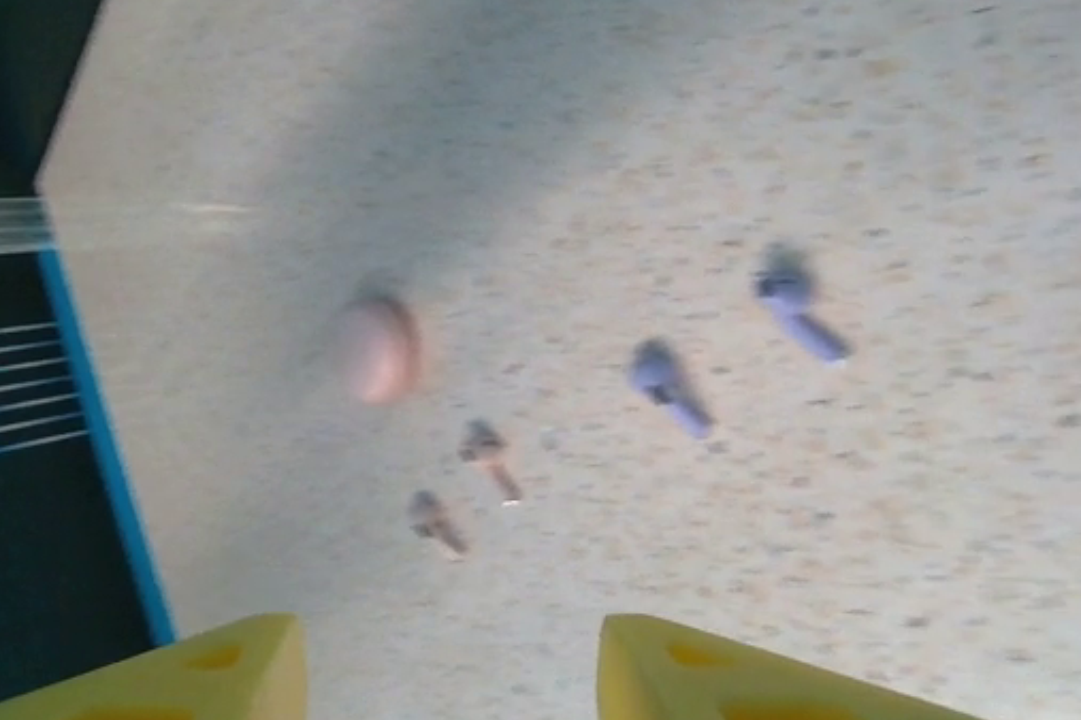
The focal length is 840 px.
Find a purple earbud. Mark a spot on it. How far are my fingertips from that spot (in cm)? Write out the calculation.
Where the fingertips would meet: at (450, 657), depth ≈ 9.3 cm
Purple earbud: at (787, 295), depth ≈ 23.6 cm
Forward = object depth − fingertip depth = 23.6 − 9.3 = 14.3 cm
Right of the fingertips ≈ 9.8 cm
Down from the fingertips ≈ -4.9 cm
Total distance = √(forward² + right² + down²) = √(14.3² + 9.8² + (-4.9)²) = 18.0 cm
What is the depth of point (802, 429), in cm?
25.1
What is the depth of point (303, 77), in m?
0.420
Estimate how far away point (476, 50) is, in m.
0.329
